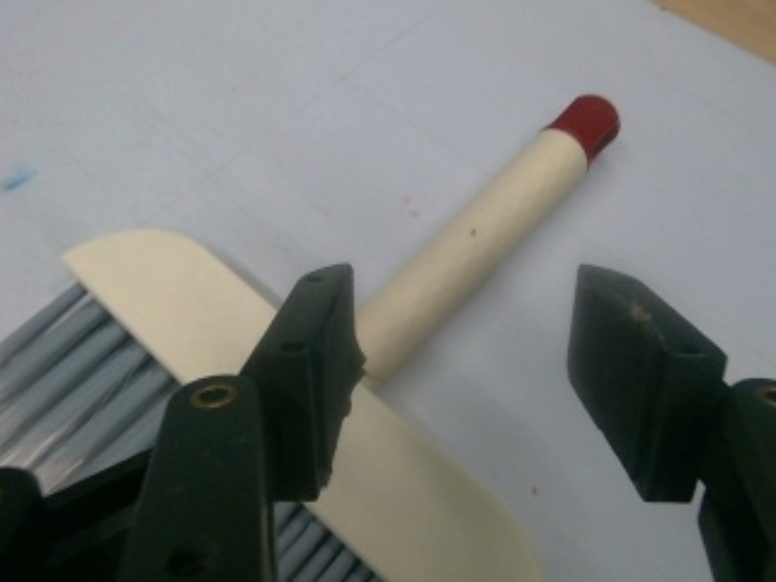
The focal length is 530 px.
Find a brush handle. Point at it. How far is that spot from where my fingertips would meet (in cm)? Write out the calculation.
Where the fingertips would meet: pixel (462, 321), depth ≈ 11.2 cm
Brush handle: pixel (413, 304), depth ≈ 16.0 cm
Ahead = object depth - fingertip depth = 16.0 - 11.2 = 4.8 cm
Right of the fingertips ≈ -1.1 cm
Down from the fingertips ≈ -0.2 cm
Total distance = sqrt(ahead^2 + right^2 + down^2) = sqrt(4.8^2 + (-1.1)^2 + (-0.2)^2) = 4.9 cm
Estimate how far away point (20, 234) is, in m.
0.175
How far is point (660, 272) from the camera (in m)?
0.192
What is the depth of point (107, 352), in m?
0.144
